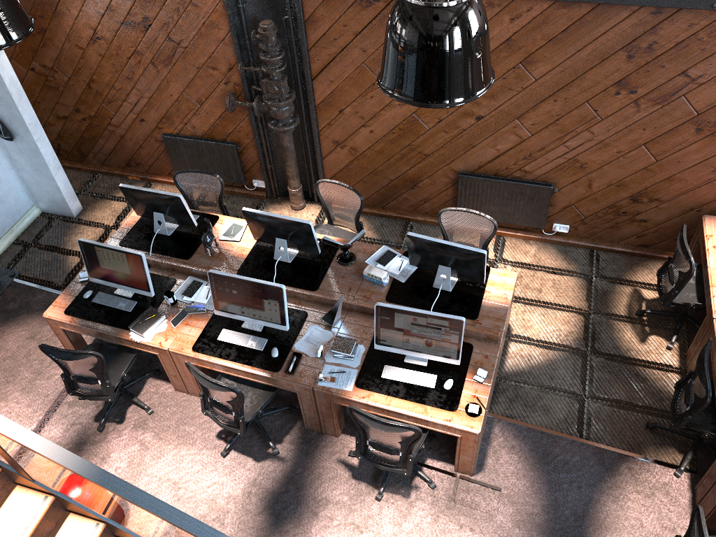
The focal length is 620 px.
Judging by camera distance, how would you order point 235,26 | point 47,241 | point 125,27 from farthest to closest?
point 47,241
point 125,27
point 235,26

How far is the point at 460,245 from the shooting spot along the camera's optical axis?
5284mm

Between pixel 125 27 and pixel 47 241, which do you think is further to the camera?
pixel 47 241

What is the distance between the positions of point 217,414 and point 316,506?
1.12 m

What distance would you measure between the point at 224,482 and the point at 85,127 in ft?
17.0

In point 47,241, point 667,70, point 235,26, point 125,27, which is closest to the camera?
point 667,70

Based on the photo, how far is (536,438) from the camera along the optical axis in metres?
5.40

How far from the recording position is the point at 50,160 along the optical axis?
7.37 m

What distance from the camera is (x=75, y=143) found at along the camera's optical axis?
8.37 metres

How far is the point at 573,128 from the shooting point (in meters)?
6.05

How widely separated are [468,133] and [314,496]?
3848 millimetres

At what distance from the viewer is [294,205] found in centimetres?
769

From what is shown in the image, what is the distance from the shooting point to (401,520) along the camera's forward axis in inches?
196

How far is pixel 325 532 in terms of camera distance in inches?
195

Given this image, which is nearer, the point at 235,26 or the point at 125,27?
the point at 235,26

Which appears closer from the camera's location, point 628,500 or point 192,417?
point 628,500

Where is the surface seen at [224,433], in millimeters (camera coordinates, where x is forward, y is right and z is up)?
(5631, -1216, -1502)

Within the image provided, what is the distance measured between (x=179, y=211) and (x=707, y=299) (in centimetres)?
503

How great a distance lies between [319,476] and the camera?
5290mm

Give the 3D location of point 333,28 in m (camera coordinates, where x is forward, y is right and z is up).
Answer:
(6.05, -0.24, 2.34)

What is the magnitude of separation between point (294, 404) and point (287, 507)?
0.98 m

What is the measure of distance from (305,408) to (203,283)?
158 centimetres

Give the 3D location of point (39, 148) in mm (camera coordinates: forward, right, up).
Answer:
(7178, -3687, 1388)
